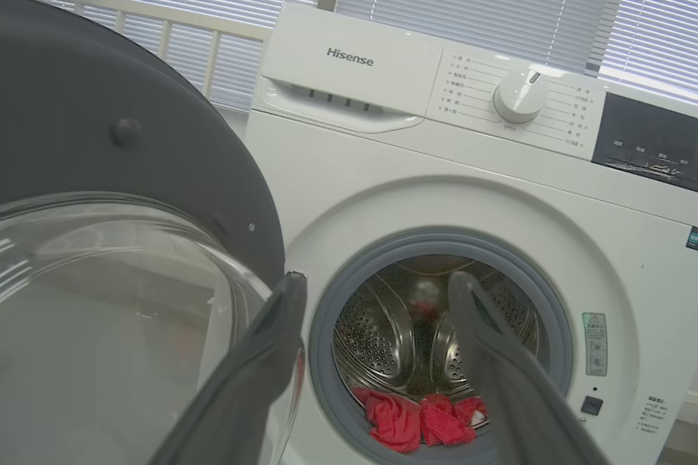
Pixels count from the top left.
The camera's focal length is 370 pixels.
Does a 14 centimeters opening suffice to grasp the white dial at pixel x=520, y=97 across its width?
yep
